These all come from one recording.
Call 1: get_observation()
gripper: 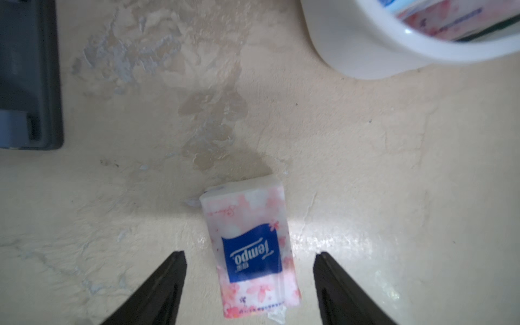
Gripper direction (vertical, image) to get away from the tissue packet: down.
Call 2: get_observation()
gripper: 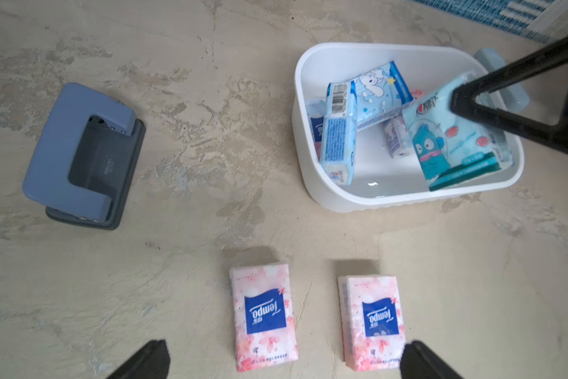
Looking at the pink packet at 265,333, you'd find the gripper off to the right in this shot.
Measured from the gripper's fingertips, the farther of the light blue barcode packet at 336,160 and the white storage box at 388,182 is the white storage box.
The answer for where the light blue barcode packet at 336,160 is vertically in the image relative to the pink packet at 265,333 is up.
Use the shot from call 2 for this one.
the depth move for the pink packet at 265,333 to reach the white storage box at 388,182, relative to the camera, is farther
